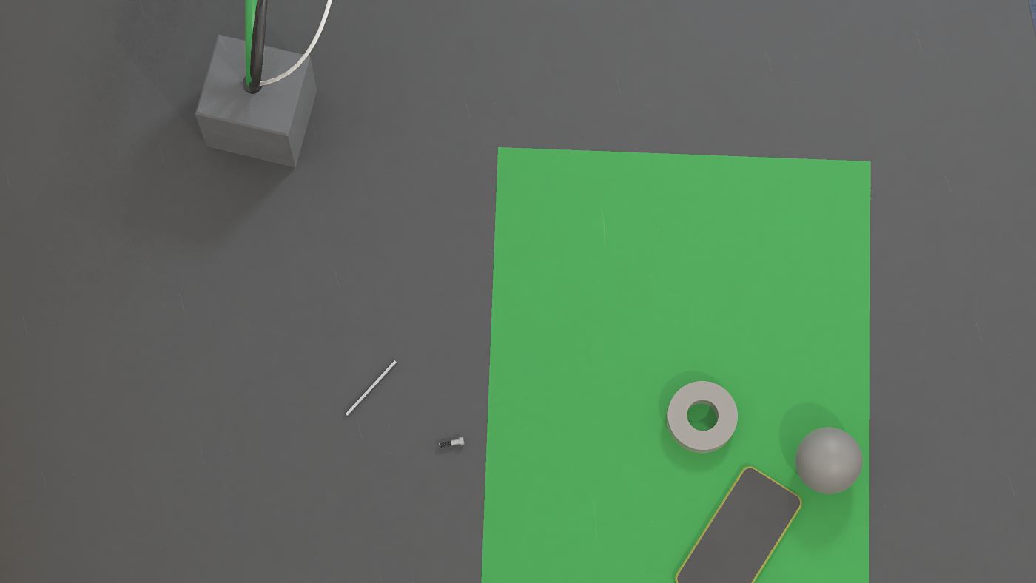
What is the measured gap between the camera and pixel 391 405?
8.692 feet

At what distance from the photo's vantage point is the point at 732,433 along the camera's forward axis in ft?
8.620

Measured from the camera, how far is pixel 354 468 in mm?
2633

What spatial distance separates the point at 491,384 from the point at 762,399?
10.87 inches

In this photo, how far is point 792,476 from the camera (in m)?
2.637

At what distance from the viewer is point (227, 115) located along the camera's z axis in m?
2.600

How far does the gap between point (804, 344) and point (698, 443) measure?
0.511 ft

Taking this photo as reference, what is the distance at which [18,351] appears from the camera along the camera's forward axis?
8.718 ft

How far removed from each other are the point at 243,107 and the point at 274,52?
6.5 centimetres

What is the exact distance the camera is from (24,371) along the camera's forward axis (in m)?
2.652

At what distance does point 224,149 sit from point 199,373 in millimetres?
237

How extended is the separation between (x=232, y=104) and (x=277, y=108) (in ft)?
0.148

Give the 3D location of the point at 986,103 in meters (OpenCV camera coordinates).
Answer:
(0.491, -0.197, 2.734)

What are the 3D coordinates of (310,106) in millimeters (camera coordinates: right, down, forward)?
(-215, -191, 2706)

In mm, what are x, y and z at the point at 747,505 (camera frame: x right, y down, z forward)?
(231, 215, 2621)

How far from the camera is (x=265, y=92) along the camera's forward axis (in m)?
2.606

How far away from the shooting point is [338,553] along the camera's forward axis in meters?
2.613

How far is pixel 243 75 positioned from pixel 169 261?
0.708 ft
